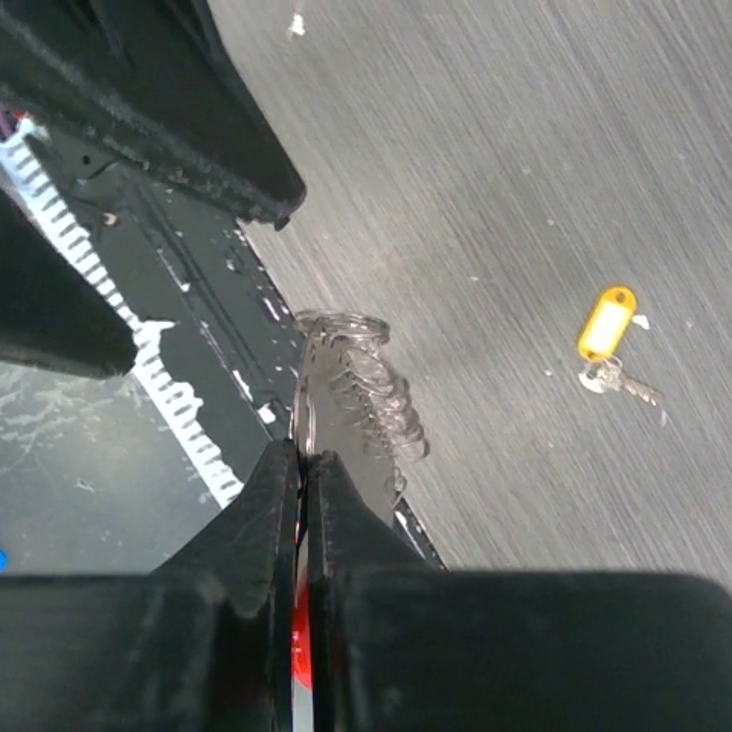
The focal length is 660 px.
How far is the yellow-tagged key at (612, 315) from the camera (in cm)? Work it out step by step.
True size ≈ 4.9 cm
Edges: (590, 360), (626, 287)
Apparent size = √((626 − 590)² + (360 − 287)²) = 81 px
Depth = focal length × true size ÷ apparent size = 660 × 4.9 ÷ 81 = 39.9 cm
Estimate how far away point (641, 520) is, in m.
0.439
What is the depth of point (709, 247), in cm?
38.7
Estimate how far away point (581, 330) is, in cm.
41.4
